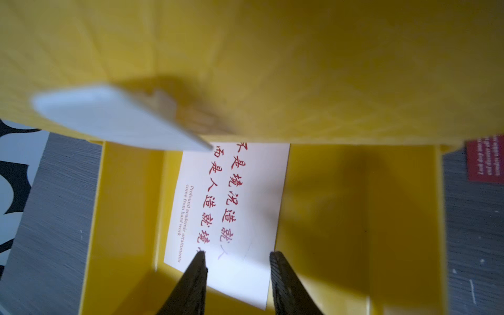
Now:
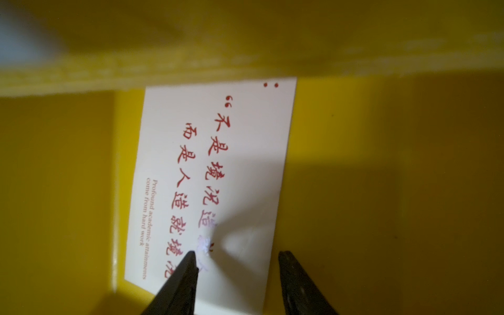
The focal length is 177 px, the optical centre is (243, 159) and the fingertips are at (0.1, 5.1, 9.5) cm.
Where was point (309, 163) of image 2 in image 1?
[301, 185]
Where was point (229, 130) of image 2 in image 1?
[246, 151]
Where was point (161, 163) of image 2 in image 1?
[197, 174]
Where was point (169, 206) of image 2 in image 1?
[201, 205]
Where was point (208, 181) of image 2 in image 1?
[230, 187]
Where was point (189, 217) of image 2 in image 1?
[215, 213]
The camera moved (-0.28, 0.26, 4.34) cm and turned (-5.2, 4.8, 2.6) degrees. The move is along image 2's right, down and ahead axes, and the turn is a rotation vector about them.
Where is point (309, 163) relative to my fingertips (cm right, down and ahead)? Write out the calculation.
Same point in image 1: (301, 185)
Lens distortion: small
Corrected for the turn = (301, 185) rotated by (5.2, -4.8, -2.6) degrees = (285, 166)
Shift in x = 285 − 309 = -24 px
Pixels from centre = 285 − 243 = 42 px
Depth = (focal length × move right − pixels from centre × move ahead) ÷ shift = (177 × (-0.28) − 42 × 4.34) ÷ (-24) = (-49.56 − 182.28) ÷ (-24) = -231.84 ÷ (-24) = 9.7 cm
Right of the camera = (x − centre x) × depth ÷ focal length = (309 − 243) × 9.7 ÷ 177 = 3.6 cm
Down from the camera = (y − centre y) × depth ÷ focal length = (163 − 159) × 9.7 ÷ 177 = 0.2 cm
Offset = (right, down, depth) − fingertips = (3.6, 0.2, 9.7) − (0.1, 5.1, 9.5) = (3.5, -4.9, 0.2) cm
Between the fingers? no
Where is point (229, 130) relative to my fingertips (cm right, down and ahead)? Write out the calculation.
Same point in image 1: (246, 151)
Lens distortion: small
Corrected for the turn = (246, 151) rotated by (5.2, -4.8, -2.6) degrees = (230, 135)
Shift in y = 135 − 130 = 5 px, too small to triangulate
Estimated depth ≈ 10.7 cm
Right of the camera ≈ -0.8 cm
Down from the camera ≈ -1.6 cm
Offset = (right, down, depth) − fingertips = (-0.8, -1.6, 10.7) − (0.1, 5.1, 9.5) = (-0.9, -6.7, 1.2) cm
Between the fingers? no
